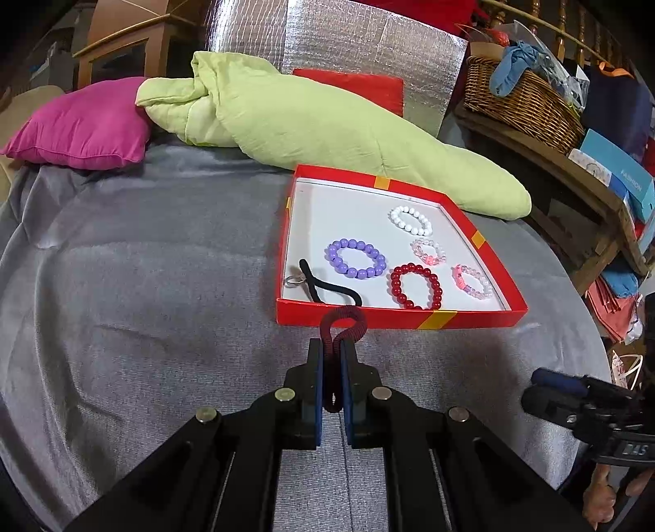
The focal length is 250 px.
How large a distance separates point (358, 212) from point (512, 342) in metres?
0.255

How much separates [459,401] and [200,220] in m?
0.330

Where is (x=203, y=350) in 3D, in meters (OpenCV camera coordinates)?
(-0.091, 0.051, 0.163)

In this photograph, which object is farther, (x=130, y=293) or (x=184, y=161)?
(x=184, y=161)

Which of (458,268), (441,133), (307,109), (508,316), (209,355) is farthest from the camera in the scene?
(441,133)

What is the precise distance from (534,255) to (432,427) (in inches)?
21.24

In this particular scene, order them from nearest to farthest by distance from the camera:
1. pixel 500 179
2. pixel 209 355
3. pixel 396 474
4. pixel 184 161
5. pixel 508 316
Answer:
pixel 396 474
pixel 209 355
pixel 508 316
pixel 184 161
pixel 500 179

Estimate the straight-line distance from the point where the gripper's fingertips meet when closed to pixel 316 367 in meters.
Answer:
0.032

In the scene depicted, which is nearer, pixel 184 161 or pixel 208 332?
pixel 208 332

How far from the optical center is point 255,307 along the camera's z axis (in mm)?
202

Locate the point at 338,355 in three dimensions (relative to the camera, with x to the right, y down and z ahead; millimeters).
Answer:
(6, 37, 123)

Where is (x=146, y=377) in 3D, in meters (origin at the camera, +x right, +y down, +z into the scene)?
(-0.128, 0.069, 0.135)

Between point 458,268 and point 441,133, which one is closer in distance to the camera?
point 458,268

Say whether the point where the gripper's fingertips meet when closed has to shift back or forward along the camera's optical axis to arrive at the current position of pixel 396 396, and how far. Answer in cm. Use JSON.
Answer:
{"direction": "back", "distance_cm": 5.2}

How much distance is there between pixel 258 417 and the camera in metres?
0.069

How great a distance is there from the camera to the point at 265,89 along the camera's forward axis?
0.309 metres

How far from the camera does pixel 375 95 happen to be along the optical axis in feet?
2.354

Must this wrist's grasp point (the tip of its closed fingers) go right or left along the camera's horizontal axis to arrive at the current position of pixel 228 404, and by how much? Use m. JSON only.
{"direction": "left", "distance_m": 0.064}

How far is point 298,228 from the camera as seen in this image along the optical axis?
28.2cm

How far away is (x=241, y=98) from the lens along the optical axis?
0.300 meters

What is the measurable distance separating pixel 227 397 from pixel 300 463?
64 mm

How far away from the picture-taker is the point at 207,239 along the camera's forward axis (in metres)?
0.250

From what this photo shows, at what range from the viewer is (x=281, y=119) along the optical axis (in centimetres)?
32.6

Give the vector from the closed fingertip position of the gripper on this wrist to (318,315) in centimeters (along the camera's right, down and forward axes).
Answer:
(-0.7, -0.9, 5.6)

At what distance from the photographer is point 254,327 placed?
18.7cm

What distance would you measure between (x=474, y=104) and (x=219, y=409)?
1004mm

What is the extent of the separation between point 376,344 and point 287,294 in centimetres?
8.5
